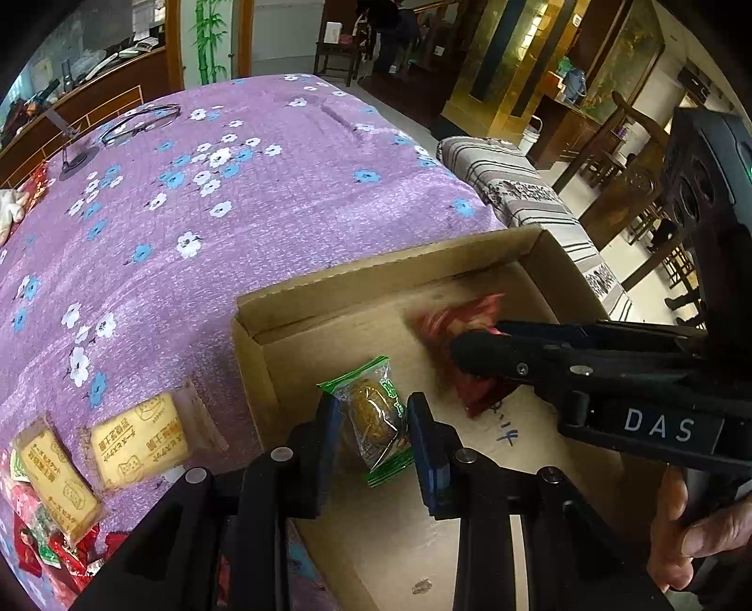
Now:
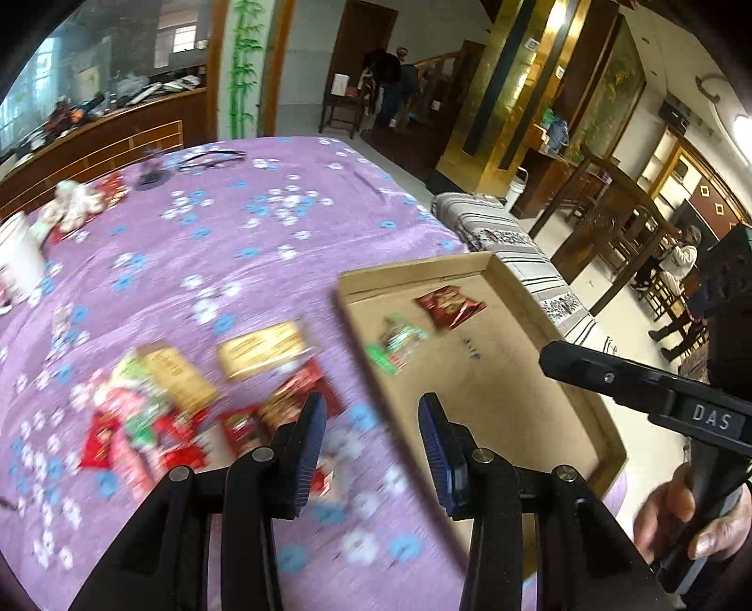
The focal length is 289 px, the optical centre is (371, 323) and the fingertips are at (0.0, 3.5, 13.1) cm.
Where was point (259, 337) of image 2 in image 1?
[129, 425]
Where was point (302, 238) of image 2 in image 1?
[221, 214]
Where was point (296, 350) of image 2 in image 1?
[179, 451]
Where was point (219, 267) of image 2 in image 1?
[103, 285]
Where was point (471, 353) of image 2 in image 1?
[502, 431]
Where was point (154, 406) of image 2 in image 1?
[41, 522]
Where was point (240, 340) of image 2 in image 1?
[110, 428]
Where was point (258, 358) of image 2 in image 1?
[133, 461]
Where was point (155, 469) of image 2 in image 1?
out of view
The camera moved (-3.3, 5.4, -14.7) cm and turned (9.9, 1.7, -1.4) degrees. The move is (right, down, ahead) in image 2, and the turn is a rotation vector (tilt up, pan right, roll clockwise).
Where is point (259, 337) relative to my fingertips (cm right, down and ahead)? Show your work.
In image 1: (129, 425)
Lens distortion: too large to triangulate
Estimated depth: about 23.7 cm
Right of the camera: about -9.7 cm
Down from the camera: about 1.2 cm
Offset = (right, down, depth) - fingertips = (-9.7, 1.2, 23.7) - (0.0, 3.5, 13.1) = (-9.7, -2.3, 10.6) cm
Would closing now pinch that exact spot? no
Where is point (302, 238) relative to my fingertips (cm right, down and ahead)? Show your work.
In image 1: (221, 214)
Lens distortion: too large to triangulate
Estimated depth: about 34.2 cm
Right of the camera: about -8.6 cm
Down from the camera: about -10.7 cm
Offset = (right, down, depth) - fingertips = (-8.6, -10.7, 34.2) - (0.0, 3.5, 13.1) = (-8.6, -14.2, 21.1) cm
Would closing now pinch that exact spot? no
